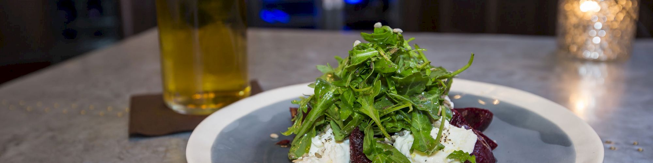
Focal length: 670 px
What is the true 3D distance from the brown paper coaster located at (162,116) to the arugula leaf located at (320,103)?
~8.0 in
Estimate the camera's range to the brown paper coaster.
~23.1 in
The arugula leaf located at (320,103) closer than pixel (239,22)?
yes
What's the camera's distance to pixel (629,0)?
~31.5 in
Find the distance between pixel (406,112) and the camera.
~17.5 in
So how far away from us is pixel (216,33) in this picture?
~22.5 in
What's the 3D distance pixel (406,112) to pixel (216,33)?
~8.0 in
